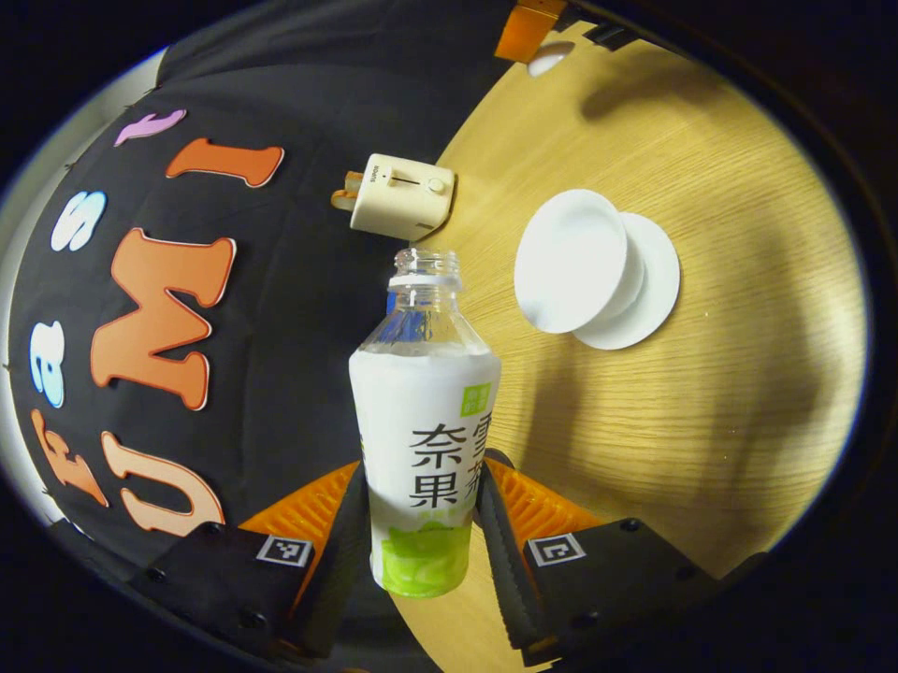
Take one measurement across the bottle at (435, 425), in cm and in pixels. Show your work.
True size ≈ 5.1 cm
Opposite edges: (356, 411), (486, 434)
Size in the image = √((486 - 356)² + (434 - 411)²) = 132 px
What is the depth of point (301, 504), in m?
0.10
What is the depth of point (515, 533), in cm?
7.9
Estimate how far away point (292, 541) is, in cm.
6.7
